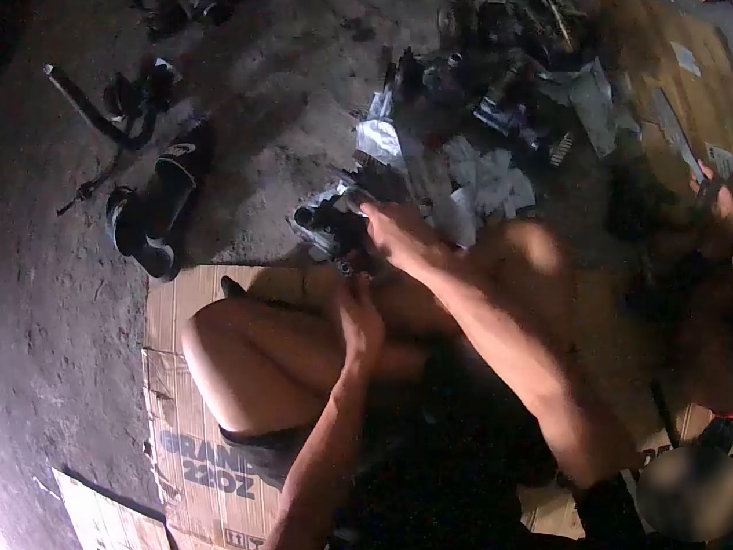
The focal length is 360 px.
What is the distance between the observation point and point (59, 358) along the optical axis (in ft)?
2.495

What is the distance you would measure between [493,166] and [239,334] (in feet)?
1.659

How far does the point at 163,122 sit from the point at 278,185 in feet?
1.220

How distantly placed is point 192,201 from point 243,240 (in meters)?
0.157

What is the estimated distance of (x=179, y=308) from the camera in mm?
696

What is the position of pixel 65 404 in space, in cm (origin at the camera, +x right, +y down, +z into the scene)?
(-92.2, 40.0, 74.6)

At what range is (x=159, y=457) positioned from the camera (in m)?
0.676

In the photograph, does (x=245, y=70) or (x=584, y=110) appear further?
(x=245, y=70)

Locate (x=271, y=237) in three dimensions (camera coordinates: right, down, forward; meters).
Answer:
(-0.185, -0.073, 0.677)

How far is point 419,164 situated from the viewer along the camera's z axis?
629 millimetres

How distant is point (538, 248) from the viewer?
428 millimetres

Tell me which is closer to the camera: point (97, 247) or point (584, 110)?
point (584, 110)

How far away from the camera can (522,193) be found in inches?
22.66

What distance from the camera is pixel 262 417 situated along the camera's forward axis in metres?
0.444

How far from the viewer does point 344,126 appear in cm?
67.0

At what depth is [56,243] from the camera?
2.559 feet

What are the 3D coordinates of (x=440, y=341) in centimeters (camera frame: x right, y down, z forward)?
(10.2, 9.3, 48.3)

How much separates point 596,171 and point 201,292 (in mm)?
827

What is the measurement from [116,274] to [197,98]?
0.475 m

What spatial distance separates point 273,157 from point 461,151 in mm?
370
